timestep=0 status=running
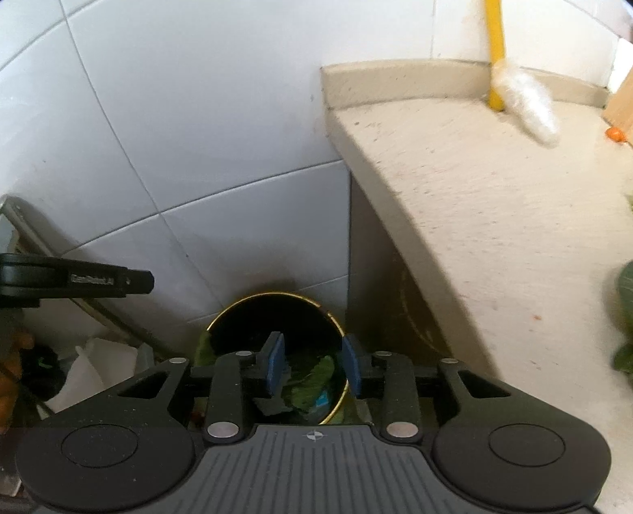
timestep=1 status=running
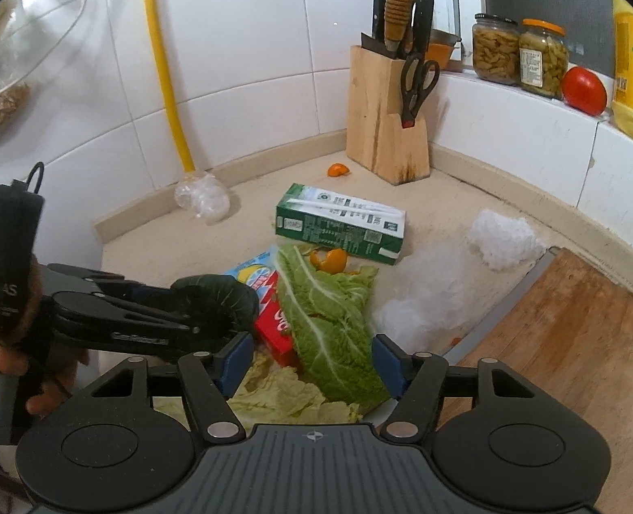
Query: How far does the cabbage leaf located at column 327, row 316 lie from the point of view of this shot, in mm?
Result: 206 millimeters or so.
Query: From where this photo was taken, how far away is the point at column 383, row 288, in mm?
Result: Approximately 282 millimeters.
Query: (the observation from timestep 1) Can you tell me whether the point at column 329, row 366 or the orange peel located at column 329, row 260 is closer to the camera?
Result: The point at column 329, row 366 is closer to the camera.
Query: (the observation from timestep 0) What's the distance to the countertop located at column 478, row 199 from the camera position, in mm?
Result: About 180 millimeters.
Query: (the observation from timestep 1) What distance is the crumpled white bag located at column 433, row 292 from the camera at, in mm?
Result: Estimated at 218 millimeters.
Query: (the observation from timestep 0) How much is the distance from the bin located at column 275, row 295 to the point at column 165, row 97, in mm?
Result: Straight line: 319 millimeters.
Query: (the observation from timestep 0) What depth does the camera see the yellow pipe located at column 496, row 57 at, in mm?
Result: The depth is 222 millimeters.
